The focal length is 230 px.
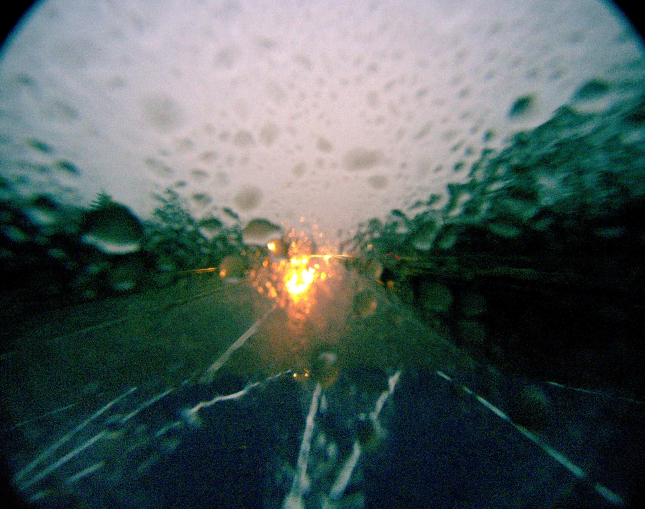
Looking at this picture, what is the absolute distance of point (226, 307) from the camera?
769 centimetres

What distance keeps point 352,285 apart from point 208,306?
6.77 m

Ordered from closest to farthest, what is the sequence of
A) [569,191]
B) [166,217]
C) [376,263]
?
[376,263] < [569,191] < [166,217]

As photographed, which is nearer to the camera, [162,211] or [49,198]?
[49,198]

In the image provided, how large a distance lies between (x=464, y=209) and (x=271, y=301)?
56263 millimetres

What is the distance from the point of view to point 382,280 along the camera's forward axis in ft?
38.7

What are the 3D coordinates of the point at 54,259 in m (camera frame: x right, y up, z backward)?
(-26.42, -0.22, -22.19)

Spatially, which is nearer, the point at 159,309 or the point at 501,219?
the point at 159,309

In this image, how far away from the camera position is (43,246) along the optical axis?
2151cm

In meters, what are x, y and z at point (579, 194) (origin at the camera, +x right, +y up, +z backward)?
(31.86, 7.82, -28.26)

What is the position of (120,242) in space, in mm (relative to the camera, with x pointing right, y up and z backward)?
(-39309, 2722, -43806)

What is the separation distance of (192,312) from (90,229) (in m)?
27.5

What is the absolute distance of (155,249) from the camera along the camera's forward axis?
3312 cm

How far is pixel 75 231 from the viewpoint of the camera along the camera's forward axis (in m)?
23.6

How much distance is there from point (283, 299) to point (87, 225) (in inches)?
1145

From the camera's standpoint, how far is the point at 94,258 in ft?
83.9

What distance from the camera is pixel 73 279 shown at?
22.1 metres

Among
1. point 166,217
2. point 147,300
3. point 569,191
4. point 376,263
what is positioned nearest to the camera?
point 147,300

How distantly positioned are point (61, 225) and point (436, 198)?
8013 centimetres

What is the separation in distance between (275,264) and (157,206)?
184ft

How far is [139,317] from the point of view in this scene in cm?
676

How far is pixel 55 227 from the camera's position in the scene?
2070 cm

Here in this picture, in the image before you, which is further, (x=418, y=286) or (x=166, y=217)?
(x=166, y=217)
